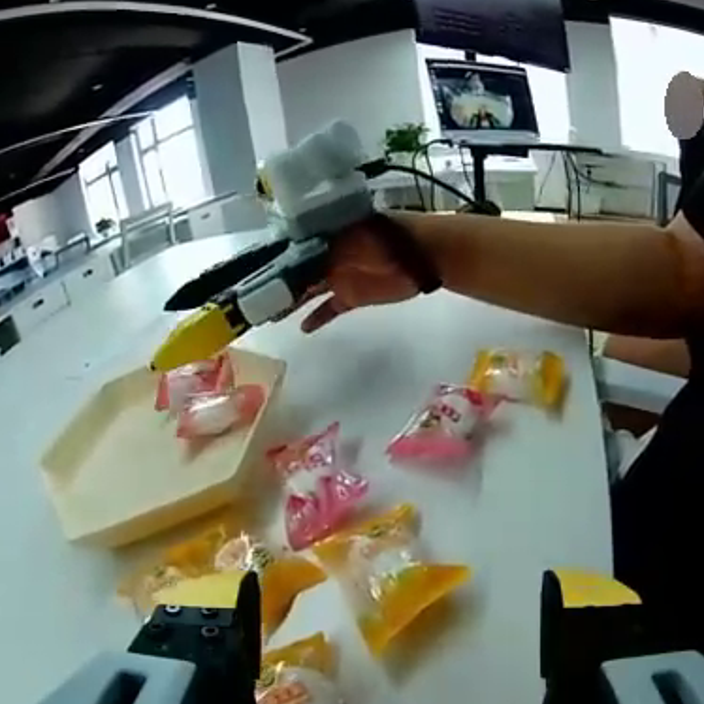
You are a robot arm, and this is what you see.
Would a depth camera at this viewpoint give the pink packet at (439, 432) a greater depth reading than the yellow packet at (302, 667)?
yes
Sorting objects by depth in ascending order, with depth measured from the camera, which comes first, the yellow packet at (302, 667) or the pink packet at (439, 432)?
the yellow packet
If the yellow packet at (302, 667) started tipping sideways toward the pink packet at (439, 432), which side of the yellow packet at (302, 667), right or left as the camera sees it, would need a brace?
right
